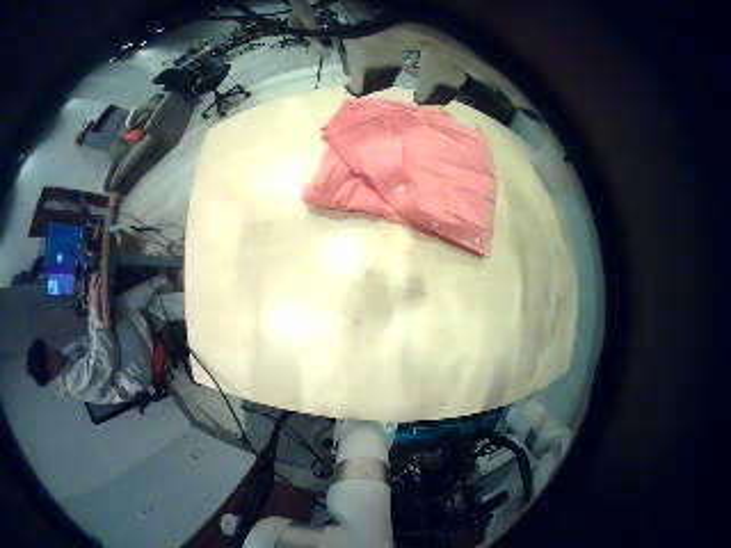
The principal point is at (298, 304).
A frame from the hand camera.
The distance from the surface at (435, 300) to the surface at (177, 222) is 206.2 centimetres.
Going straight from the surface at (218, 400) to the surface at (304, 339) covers 150.1 centimetres.
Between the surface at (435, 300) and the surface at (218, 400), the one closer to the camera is the surface at (435, 300).
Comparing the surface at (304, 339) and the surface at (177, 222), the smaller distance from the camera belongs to the surface at (304, 339).
